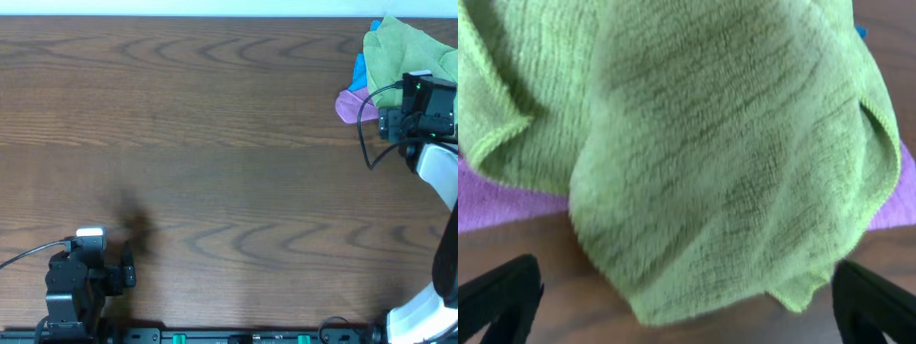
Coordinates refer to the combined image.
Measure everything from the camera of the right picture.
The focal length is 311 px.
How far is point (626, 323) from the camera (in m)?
0.157
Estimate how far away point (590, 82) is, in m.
0.108
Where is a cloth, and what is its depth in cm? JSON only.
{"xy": [715, 143], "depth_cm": 11.1}
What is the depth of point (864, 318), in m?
0.081
